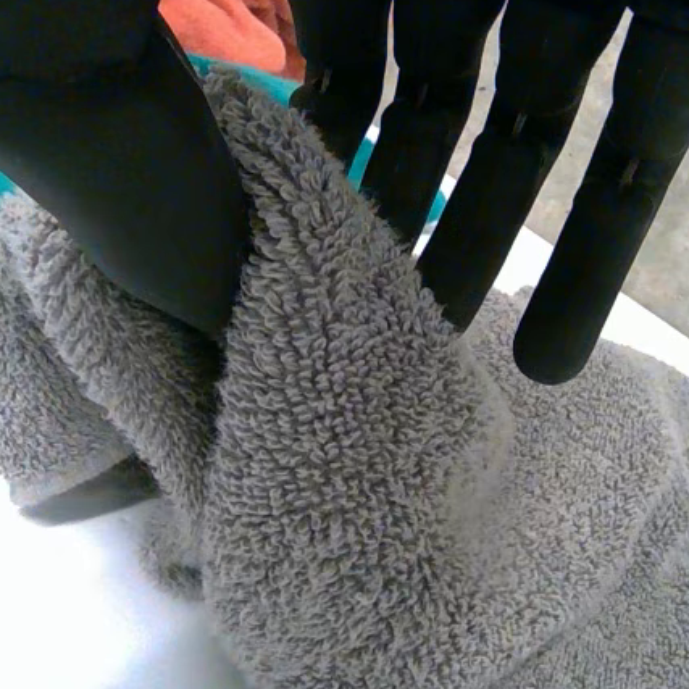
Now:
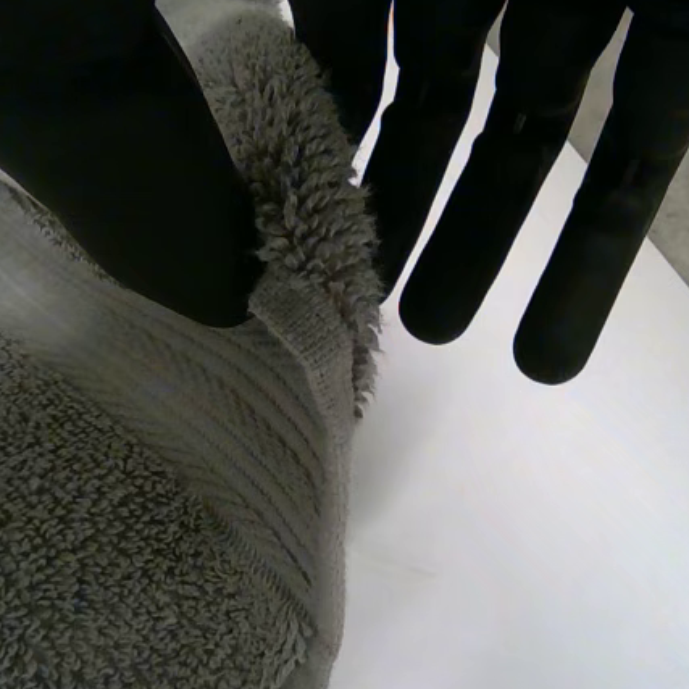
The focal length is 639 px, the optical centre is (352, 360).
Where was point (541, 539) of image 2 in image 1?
out of view
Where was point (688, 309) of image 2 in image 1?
out of view
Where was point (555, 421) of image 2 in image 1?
out of view
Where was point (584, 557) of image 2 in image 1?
out of view
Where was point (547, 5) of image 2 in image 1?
on the gripper
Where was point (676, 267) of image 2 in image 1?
out of view
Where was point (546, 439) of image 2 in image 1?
out of view
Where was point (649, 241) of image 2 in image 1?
out of view
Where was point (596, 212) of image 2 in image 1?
on the gripper
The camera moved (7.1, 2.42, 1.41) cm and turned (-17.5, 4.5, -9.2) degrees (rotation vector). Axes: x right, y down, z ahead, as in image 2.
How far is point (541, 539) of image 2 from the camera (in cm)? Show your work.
In image 1: out of view, so can't triangulate
Estimated depth ≈ 26.9 cm
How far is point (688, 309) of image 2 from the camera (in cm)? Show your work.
In image 1: out of view, so can't triangulate
Estimated depth ≈ 53.3 cm
